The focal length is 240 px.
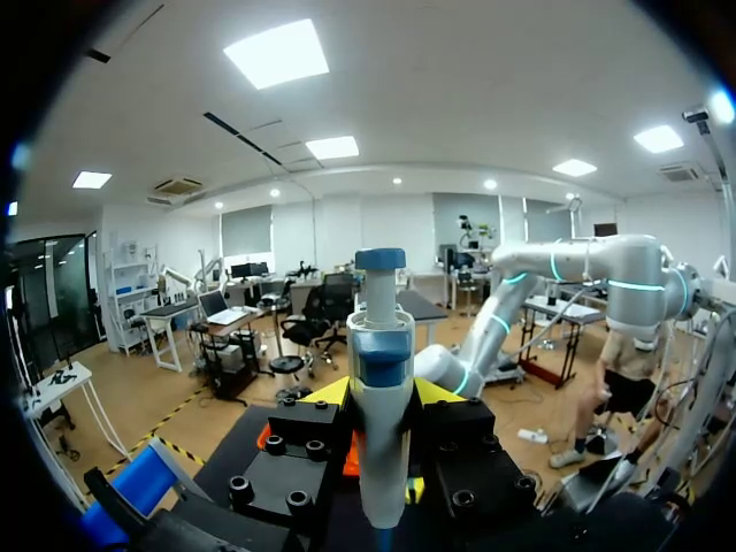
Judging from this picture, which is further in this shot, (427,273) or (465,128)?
(427,273)

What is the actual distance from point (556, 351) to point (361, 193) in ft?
15.099

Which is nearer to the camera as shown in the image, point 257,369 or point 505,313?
point 505,313

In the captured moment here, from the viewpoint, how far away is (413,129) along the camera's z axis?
7.566 feet

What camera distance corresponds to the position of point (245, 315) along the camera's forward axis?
2.017 metres

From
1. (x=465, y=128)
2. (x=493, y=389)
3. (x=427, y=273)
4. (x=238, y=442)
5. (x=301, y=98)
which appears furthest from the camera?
(x=427, y=273)

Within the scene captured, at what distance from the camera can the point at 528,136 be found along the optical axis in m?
2.092

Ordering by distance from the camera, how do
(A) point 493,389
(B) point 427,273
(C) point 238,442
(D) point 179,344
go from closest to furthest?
(C) point 238,442 → (A) point 493,389 → (D) point 179,344 → (B) point 427,273

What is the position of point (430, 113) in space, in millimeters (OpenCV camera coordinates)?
(496, -1730, 1931)

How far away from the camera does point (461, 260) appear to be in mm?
5082

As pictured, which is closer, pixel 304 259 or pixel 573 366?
pixel 573 366

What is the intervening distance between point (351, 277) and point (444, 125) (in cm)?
236.9

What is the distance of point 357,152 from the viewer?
285.8cm

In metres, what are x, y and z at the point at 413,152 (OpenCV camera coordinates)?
(0.461, -1.898, 3.025)

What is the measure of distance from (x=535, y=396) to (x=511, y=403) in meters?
0.282

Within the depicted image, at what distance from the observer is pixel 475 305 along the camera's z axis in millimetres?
4977

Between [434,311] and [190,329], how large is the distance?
2089 mm

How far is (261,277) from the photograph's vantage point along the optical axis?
511.0 cm

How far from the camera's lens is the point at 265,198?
4420 mm

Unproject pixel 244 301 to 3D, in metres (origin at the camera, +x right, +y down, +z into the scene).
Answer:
(-3.017, 0.307, 4.828)

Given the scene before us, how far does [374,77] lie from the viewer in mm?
1362

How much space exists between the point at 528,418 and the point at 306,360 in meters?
2.265

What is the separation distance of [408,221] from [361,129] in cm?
294.9
